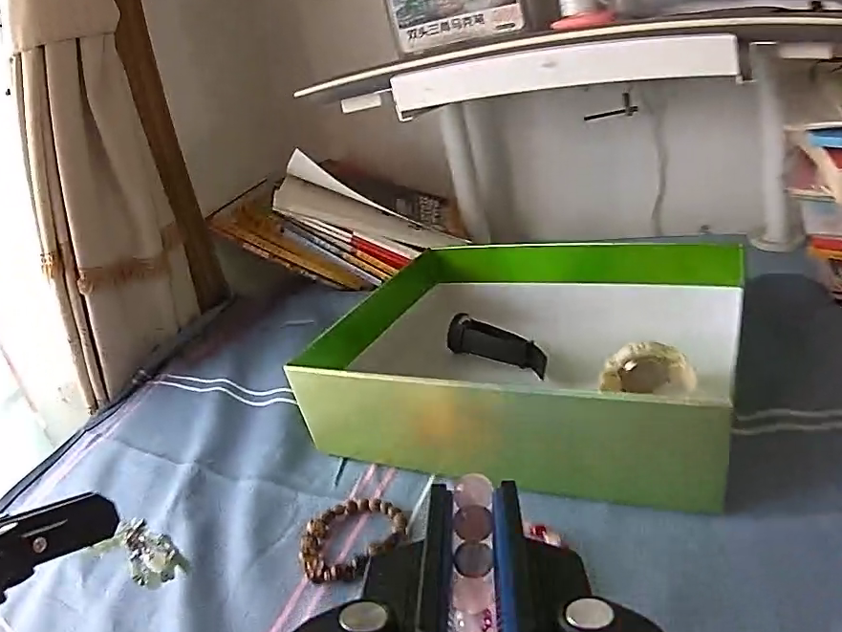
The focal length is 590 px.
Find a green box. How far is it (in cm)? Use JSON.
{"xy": [561, 440], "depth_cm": 30.1}
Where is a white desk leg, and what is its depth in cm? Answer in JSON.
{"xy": [455, 129], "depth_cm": 62.1}
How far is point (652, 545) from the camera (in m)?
0.28
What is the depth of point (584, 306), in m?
0.47
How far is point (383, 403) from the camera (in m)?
0.35
